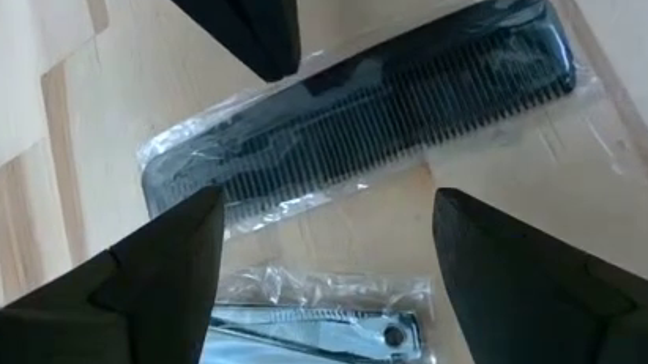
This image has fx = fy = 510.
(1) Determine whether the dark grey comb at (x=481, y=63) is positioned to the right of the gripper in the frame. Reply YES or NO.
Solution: YES.
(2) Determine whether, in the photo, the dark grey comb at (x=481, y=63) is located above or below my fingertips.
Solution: In the photo, the dark grey comb at (x=481, y=63) is above the fingertips.
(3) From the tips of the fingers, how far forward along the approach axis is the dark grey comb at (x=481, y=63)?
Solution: Close to 1.8 centimetres.
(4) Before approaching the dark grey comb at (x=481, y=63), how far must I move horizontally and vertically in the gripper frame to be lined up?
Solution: You'd move 3.5 centimetres right and 2.7 centimetres up.
